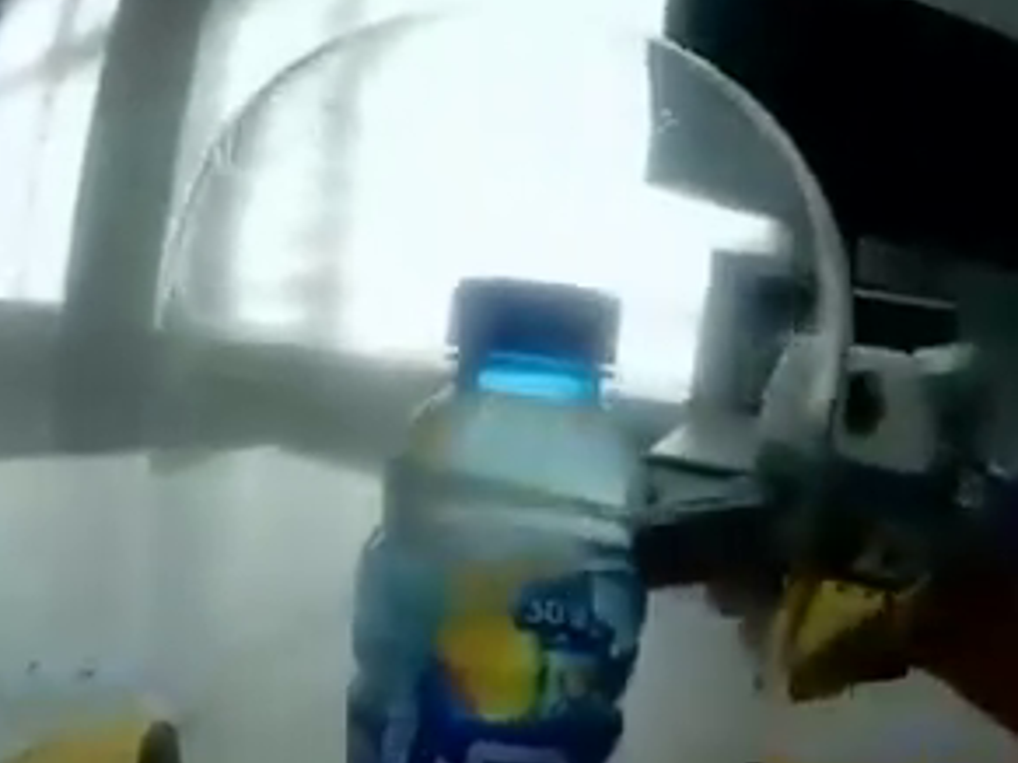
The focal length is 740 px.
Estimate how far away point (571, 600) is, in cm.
14.9
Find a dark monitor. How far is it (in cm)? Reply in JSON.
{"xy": [904, 103], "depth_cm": 82.9}
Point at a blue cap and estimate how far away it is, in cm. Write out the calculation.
Location: (522, 316)
Endpoints: (452, 320), (616, 325)
Size in pixels = √((616 − 452)² + (325 − 320)²) = 164 px
True size ≈ 3.7 cm
Depth = focal length × true size / size in pixels = 740 × 3.7 / 164 = 16.7 cm
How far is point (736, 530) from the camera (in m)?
0.287
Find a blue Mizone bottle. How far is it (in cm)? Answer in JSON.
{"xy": [502, 596], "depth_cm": 14.8}
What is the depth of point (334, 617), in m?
0.541
